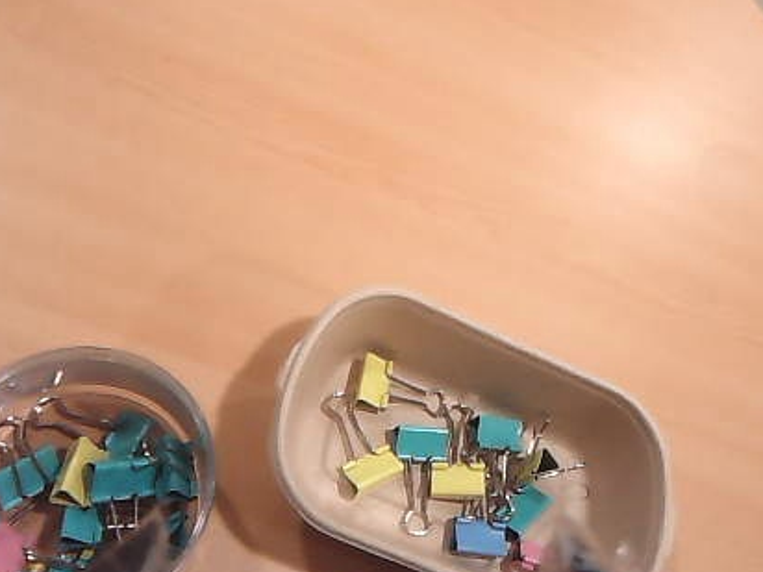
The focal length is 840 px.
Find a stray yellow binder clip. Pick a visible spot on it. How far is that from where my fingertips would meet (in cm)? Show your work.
Where the fingertips would meet: at (355, 553), depth: about 9.5 cm
Stray yellow binder clip: at (456, 482), depth: about 39.8 cm
Ahead = object depth - fingertip depth = 39.8 - 9.5 = 30.3 cm
Right of the fingertips: about 1.8 cm
Down from the fingertips: about 8.8 cm
Distance = sqrt(ahead^2 + right^2 + down^2) = sqrt(30.3^2 + 1.8^2 + 8.8^2) = 31.6 cm
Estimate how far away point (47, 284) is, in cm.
39.3
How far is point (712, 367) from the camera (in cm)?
50.1
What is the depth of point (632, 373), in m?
0.480
